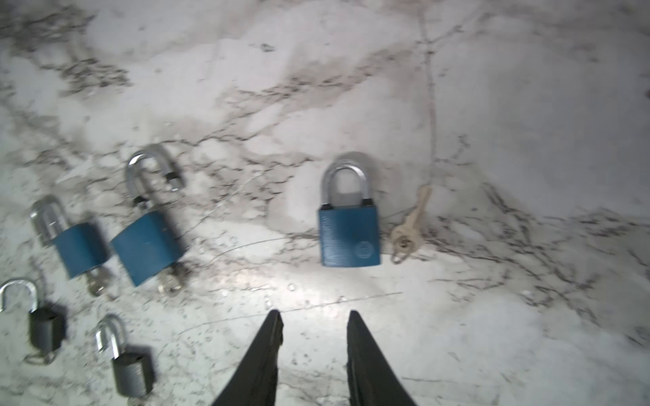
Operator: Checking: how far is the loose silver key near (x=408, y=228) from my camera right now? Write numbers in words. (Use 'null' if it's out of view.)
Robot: fourteen centimetres
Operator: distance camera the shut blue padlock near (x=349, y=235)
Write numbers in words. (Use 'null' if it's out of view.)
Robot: fourteen centimetres
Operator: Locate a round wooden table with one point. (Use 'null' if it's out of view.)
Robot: null
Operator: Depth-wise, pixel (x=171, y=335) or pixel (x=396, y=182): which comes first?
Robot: pixel (x=396, y=182)
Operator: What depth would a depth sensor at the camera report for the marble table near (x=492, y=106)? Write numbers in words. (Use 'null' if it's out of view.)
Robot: thirteen centimetres
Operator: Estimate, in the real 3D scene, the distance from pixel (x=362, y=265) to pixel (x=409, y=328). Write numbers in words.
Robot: six centimetres
